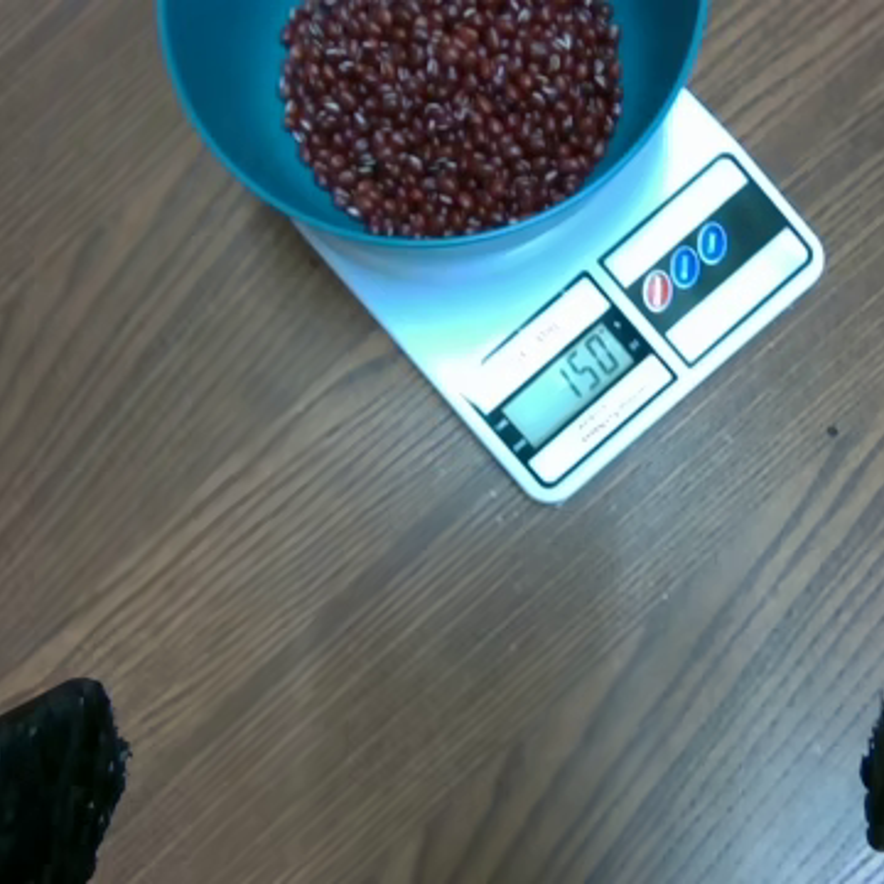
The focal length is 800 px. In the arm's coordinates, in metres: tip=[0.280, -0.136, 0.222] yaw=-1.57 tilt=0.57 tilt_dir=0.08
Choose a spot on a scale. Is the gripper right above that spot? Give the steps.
Scale: at (563, 322)
Going straight down, the gripper lands at: (535, 589)
Error right in the image ~ 0.011 m
Error up in the image ~ 0.104 m
Image right, in the arm's axes = (cos(yaw), sin(yaw)) = (cos(-1.57), sin(-1.57)) = (0.001, -1.000)
Image up, in the arm's axes = (-sin(yaw), cos(yaw)) = (1.000, 0.001)
Move = error right * image right + error up * image up = 0.011 * (0.001, -1.000) + 0.104 * (1.000, 0.001) = (0.104, -0.011) m
Goal = tip + move = (0.280, -0.136) + (0.104, -0.011) = (0.384, -0.147) m
Length of the move = sqrt(0.104**2 + (-0.011)**2) = 0.105 m
Lined up (within 0.02 m)? 0.105 >= 0.02, so no
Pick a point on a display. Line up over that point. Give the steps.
Display: at (590, 367)
Going straight down, the gripper lands at: (535, 589)
Error right in the image ~ 0.022 m
Error up in the image ~ 0.087 m
Image right, in the arm's axes = (cos(yaw), sin(yaw)) = (cos(-1.57), sin(-1.57)) = (0.001, -1.000)
Image up, in the arm's axes = (-sin(yaw), cos(yaw)) = (1.000, 0.001)
Move = error right * image right + error up * image up = 0.022 * (0.001, -1.000) + 0.087 * (1.000, 0.001) = (0.087, -0.022) m
Goal = tip + move = (0.280, -0.136) + (0.087, -0.022) = (0.367, -0.158) m
Length of the move = sqrt(0.087**2 + (-0.022)**2) = 0.090 m
Lined up before moving (within 0.02 m)? 0.090 >= 0.02, so no
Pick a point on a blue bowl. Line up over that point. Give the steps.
Blue bowl: at (224, 50)
Going straight down, the gripper lands at: (535, 589)
Error right in the image ~ -0.104 m
Error up in the image ~ 0.184 m
Image right, in the arm's axes = (cos(yaw), sin(yaw)) = (cos(-1.57), sin(-1.57)) = (0.001, -1.000)
Image up, in the arm's axes = (-sin(yaw), cos(yaw)) = (1.000, 0.001)
Move = error right * image right + error up * image up = -0.104 * (0.001, -1.000) + 0.184 * (1.000, 0.001) = (0.184, 0.104) m
Goal = tip + move = (0.280, -0.136) + (0.184, 0.104) = (0.464, -0.032) m
Length of the move = sqrt(0.184**2 + 0.104**2) = 0.211 m
Lined up before moving (within 0.02 m)? 0.211 >= 0.02, so no
